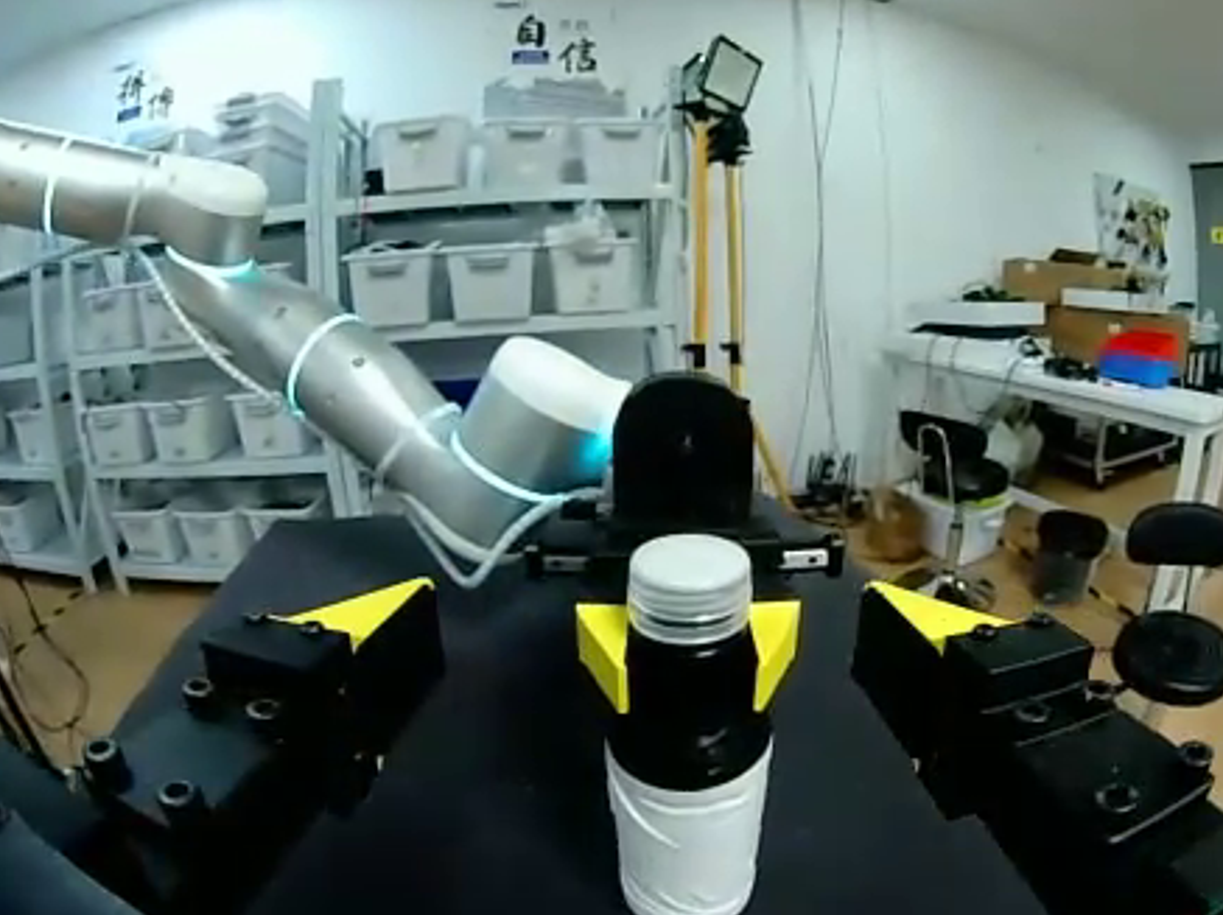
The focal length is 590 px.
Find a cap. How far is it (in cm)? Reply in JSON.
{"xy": [689, 577], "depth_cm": 17.7}
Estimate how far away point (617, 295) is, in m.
1.843
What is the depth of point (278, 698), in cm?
6.4
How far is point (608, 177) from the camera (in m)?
1.796
